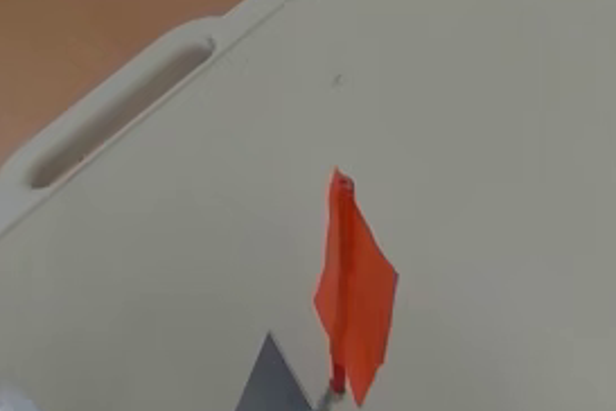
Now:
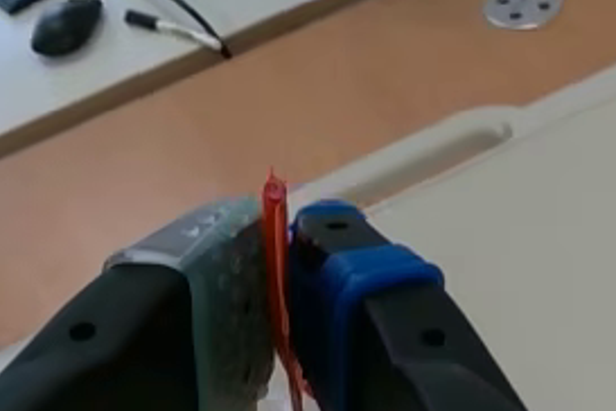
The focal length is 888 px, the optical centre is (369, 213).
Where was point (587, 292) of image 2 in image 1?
[316, 190]
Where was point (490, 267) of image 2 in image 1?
[219, 189]
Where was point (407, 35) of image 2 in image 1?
out of view
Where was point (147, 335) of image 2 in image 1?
on the gripper
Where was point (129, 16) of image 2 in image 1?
out of view
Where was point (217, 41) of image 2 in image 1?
out of view
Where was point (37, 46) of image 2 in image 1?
out of view
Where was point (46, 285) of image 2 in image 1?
out of view
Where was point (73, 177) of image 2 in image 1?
out of view
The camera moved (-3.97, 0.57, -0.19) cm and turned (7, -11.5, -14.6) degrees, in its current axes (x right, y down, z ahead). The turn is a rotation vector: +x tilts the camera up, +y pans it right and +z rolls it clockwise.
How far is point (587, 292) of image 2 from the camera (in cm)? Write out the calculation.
Match in image 1: (316, 190)
Lens distortion: small
Without the rotation = (316, 190) rotated by (-7, 11.5, 14.6) degrees = (487, 308)
Shift in x = 487 - 587 = -100 px
Pixels from centre = 487 - 369 = 118 px
Depth = (focal length * move right - pixels from centre * move ahead) / shift = (888 * (-3.97) - 118 * (-0.19)) / (-100) = (-3525.36 - (-22.42)) / (-100) = -3502.94 / (-100) = 35.0 cm
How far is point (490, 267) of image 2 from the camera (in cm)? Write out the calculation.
Match in image 1: (219, 189)
Lens distortion: small
Without the rotation = (219, 189) rotated by (-7, 11.5, 14.6) degrees = (394, 282)
Shift in x = 394 - 490 = -96 px
Pixels from centre = 394 - 369 = 25 px
Depth = (focal length * move right - pixels from centre * move ahead) / shift = (888 * (-3.97) - 25 * (-0.19)) / (-96) = (-3525.36 - (-4.75)) / (-96) = -3520.61 / (-96) = 36.7 cm
